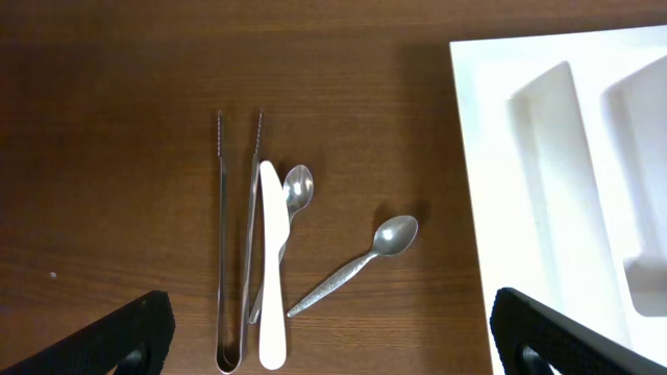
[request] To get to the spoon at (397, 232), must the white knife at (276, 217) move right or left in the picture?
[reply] Right
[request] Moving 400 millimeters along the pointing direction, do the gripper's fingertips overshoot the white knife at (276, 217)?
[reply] Yes
